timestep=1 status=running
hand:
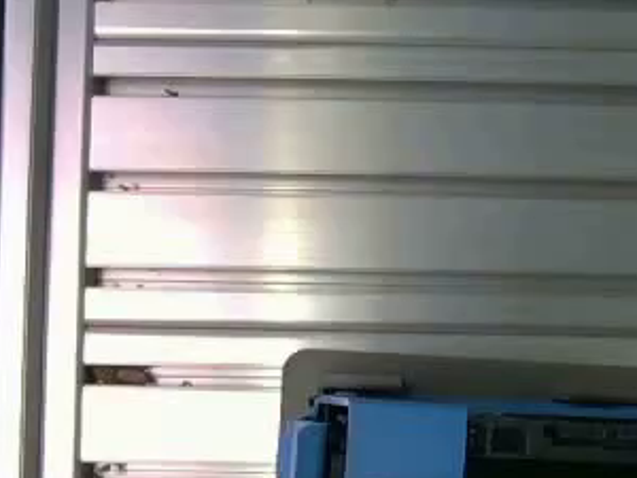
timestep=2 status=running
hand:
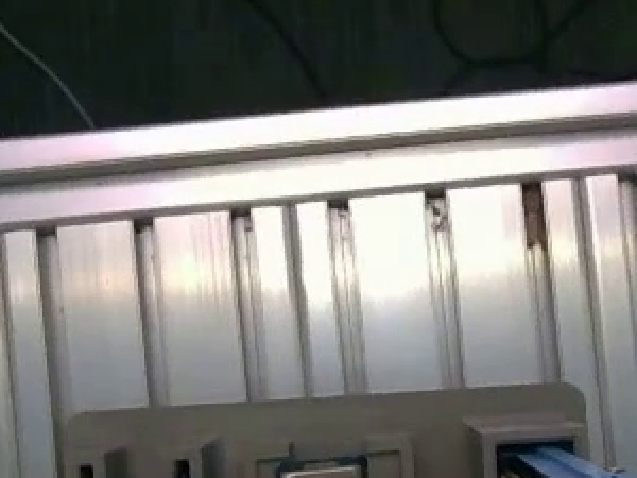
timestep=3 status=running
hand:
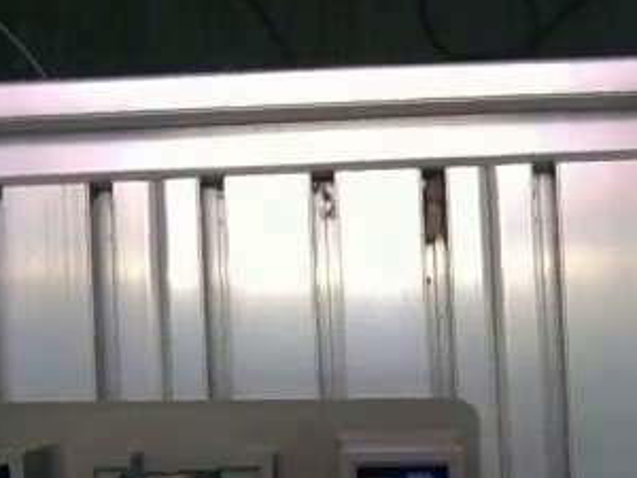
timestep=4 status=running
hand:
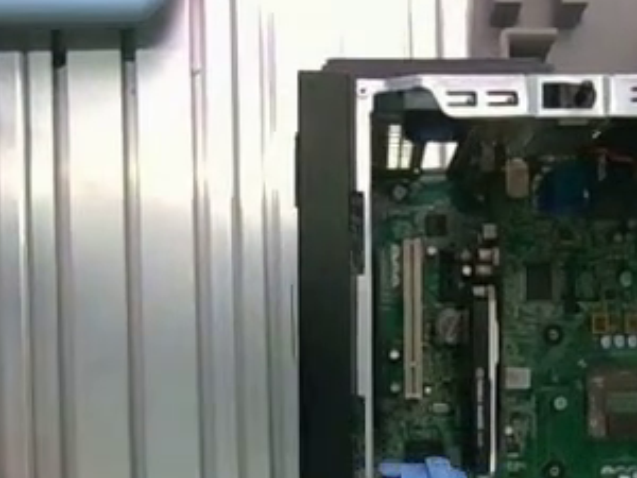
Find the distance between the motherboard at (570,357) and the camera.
44.8cm from the camera.
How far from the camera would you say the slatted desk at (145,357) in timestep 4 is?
About 48.5cm.
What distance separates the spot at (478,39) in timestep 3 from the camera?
118.1cm or so.
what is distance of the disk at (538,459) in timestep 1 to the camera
About 18.1cm.
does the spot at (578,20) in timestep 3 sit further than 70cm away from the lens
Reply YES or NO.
YES
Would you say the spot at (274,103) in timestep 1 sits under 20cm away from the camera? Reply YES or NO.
NO
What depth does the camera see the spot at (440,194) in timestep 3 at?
It's 31.1cm away.
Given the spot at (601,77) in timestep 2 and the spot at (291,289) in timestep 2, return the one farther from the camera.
The farther one is the spot at (601,77) in timestep 2.
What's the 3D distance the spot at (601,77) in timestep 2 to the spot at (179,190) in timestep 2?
My estimate is 98.9cm.
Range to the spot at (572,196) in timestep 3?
Its depth is about 30.3cm.
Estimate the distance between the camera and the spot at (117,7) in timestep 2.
Roughly 126.9cm from the viewpoint.
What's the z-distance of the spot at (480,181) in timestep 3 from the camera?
Estimated at 30.6cm.
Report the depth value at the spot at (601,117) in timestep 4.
31.1cm.
